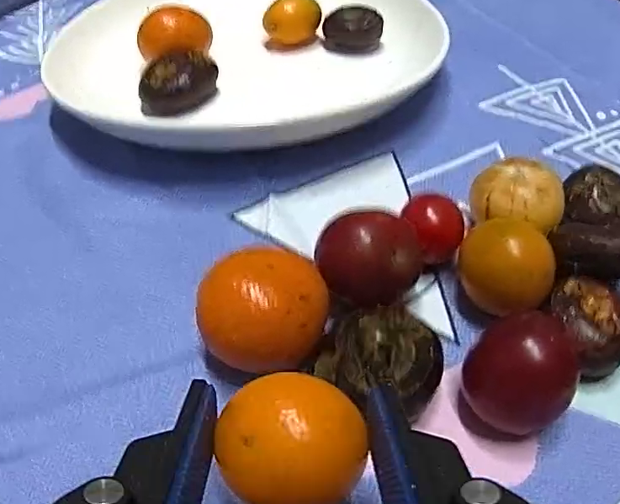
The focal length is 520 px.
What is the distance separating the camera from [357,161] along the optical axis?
25.7cm

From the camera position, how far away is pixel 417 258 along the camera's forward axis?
18.2cm

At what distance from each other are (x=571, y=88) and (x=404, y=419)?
30.1 centimetres

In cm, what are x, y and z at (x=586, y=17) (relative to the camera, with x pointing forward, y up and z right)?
(38.7, 21.4, 25.2)

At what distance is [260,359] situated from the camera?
15.9 cm

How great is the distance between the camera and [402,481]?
83 mm

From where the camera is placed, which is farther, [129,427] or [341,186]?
[341,186]

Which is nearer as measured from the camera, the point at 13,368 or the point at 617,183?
the point at 13,368

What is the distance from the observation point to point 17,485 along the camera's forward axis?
0.147m

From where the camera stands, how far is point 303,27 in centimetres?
31.0

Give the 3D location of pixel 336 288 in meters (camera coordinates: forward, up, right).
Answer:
(0.178, -0.012, 0.009)

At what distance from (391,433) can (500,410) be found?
66 millimetres

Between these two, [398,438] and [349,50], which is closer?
[398,438]

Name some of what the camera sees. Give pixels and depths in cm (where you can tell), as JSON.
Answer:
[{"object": "white oval plate", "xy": [381, 85]}, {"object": "orange citrus fruit", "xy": [292, 447], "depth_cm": 10.5}]

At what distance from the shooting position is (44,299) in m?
0.202

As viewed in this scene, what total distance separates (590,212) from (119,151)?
24.1 cm

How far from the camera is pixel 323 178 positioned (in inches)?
9.77

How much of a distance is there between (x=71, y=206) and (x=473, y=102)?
0.235m
